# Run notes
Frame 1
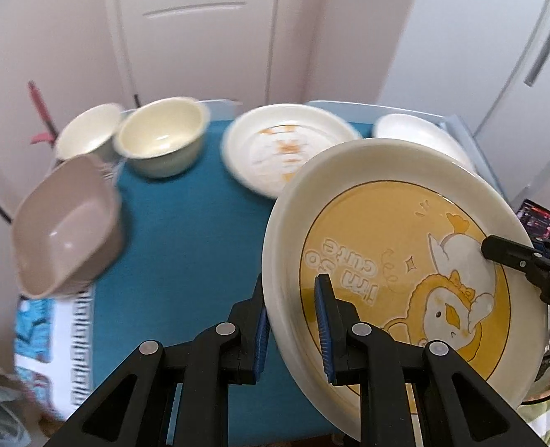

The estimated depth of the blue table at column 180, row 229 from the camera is 25.6 cm.
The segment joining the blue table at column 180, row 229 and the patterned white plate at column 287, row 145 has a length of 17.4 cm.
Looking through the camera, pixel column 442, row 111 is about 47.0 cm away.
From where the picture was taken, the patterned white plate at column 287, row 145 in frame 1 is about 32.6 cm away.
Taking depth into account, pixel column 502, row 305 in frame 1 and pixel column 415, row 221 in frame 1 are 9.5 cm apart.
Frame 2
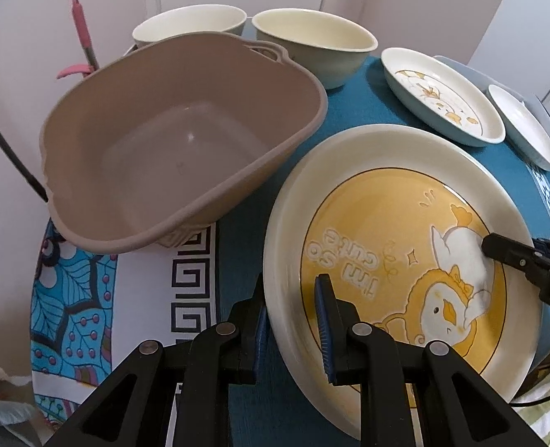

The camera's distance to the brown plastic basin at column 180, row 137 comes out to 18.0 cm.
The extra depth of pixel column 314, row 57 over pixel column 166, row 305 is 4.1 cm.
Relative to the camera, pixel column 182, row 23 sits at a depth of 20.4 cm.
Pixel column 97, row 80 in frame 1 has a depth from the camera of 78.7 cm.
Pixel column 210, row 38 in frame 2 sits 14.9 cm from the camera.
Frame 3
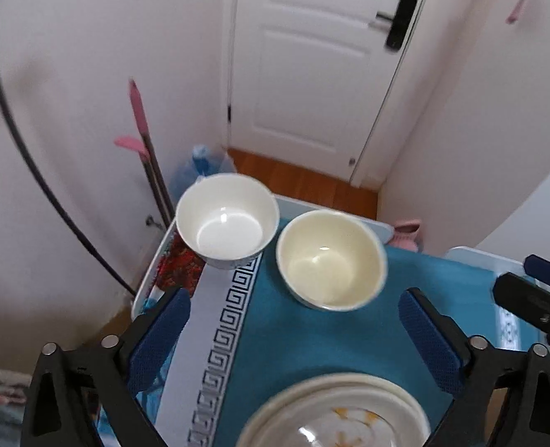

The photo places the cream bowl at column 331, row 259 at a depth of 28.7 cm.
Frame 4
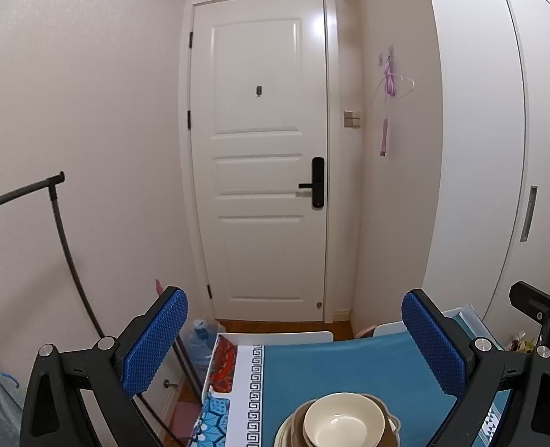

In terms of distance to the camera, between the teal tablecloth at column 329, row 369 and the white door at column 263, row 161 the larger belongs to the white door.
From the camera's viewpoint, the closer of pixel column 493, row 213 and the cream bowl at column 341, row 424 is the cream bowl at column 341, row 424.
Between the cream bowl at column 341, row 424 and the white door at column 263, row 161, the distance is 116.2 cm.
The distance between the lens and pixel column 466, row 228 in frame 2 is 14.8 cm.
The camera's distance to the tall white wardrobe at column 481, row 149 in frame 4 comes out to 48.1 cm.
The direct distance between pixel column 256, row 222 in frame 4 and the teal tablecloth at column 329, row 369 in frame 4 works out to 98.0 cm.
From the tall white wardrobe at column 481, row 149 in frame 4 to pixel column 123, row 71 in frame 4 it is 117.9 cm.
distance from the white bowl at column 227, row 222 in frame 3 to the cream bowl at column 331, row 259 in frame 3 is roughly 12.8 cm
